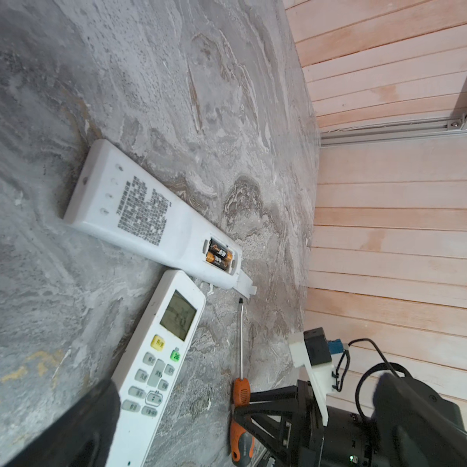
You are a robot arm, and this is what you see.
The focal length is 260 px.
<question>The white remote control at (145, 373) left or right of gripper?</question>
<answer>left</answer>
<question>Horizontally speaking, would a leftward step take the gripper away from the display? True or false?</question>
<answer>false</answer>
